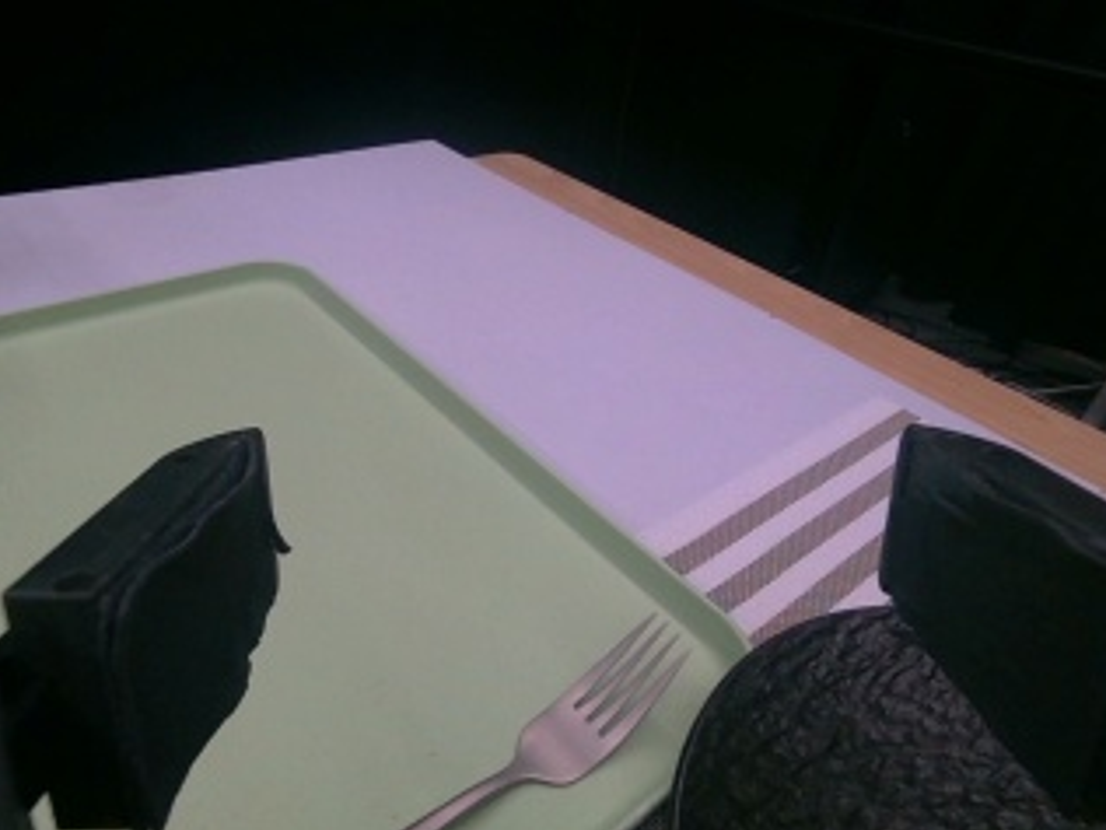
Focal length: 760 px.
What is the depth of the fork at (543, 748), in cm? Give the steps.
True size ~ 2.1 cm
Opposite edges: (525, 727), (571, 780)
Size in the image = sqrt((571 - 525)**2 + (780 - 727)**2) = 70 px
Depth = focal length * true size / size in the image = 760 * 2.1 / 70 = 22.8 cm
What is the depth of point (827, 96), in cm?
141.3
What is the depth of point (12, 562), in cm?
27.6
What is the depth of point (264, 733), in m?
0.231
